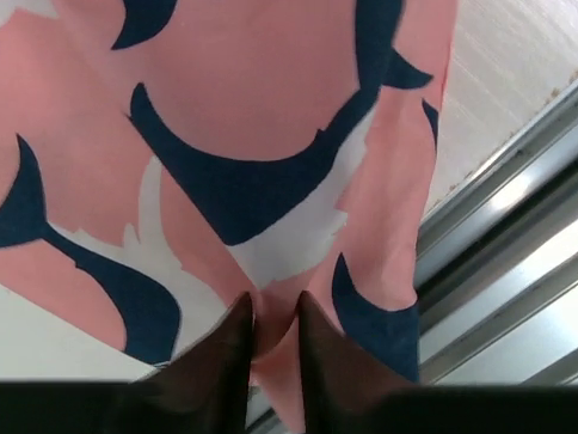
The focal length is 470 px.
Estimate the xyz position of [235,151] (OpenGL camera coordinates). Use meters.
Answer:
(-0.015, 0.019, -0.141)

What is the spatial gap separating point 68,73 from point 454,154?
0.396 ft

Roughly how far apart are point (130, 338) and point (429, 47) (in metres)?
0.14

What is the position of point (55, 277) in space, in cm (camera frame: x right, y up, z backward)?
(-8.5, -2.2, -16.9)

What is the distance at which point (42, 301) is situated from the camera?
0.17 metres

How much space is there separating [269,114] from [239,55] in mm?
18

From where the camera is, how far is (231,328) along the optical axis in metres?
0.11

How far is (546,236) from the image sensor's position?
0.15 meters

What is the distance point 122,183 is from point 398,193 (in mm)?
88

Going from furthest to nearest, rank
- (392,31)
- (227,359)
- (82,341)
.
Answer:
(82,341) > (392,31) > (227,359)

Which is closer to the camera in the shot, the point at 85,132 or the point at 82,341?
the point at 85,132

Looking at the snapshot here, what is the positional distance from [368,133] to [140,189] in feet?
0.25

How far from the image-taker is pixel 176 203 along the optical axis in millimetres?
154

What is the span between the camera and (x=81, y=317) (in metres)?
0.17

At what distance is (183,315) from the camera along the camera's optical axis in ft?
0.57

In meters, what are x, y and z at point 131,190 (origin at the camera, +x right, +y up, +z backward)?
(-0.051, 0.009, -0.155)

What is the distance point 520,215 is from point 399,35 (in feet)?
0.23

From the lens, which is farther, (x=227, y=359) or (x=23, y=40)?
(x=23, y=40)

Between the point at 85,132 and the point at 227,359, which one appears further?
the point at 85,132

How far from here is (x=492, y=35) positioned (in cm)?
13.5

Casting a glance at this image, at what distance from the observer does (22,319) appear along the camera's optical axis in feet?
0.69

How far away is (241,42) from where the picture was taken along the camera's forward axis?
0.436 ft

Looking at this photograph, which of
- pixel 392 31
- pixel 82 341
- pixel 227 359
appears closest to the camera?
pixel 227 359
